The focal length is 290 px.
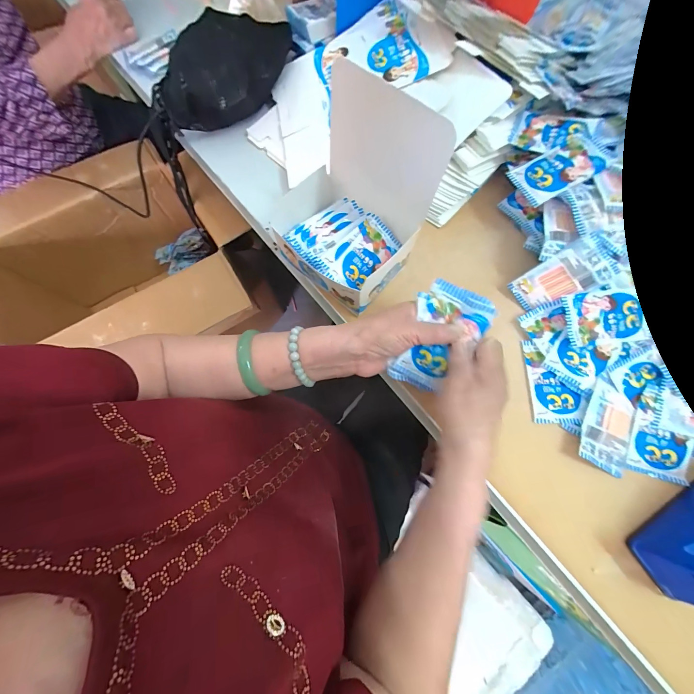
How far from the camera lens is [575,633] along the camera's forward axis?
641mm

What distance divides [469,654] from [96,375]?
829mm

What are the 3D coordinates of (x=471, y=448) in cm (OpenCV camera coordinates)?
(10.2, 8.3, 24.1)

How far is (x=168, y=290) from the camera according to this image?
1.728 feet

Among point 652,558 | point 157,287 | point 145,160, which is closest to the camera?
point 652,558

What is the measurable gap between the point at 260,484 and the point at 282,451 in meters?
0.056

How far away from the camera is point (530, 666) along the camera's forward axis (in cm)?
57.2

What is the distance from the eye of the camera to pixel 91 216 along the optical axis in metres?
0.614

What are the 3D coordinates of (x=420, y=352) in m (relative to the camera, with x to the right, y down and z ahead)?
(0.081, 0.006, 0.321)

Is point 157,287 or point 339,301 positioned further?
point 157,287

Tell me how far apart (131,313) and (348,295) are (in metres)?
0.408

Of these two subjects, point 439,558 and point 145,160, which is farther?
point 145,160

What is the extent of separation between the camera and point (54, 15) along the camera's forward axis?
1.178 m

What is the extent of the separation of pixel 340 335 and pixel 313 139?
1.232 feet

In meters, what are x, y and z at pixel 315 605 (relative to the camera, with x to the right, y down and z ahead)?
(-0.022, 0.180, 0.204)

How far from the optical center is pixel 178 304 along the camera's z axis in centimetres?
52.7

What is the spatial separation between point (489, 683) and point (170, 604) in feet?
2.450

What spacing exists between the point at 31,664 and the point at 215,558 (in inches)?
3.47

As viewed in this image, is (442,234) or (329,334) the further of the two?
(442,234)

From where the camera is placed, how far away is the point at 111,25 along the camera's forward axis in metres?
0.557

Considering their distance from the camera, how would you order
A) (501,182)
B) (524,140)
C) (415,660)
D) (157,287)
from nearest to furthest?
(415,660) → (524,140) → (501,182) → (157,287)

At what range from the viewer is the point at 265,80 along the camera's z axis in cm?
46.0

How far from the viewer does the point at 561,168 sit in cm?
37.1
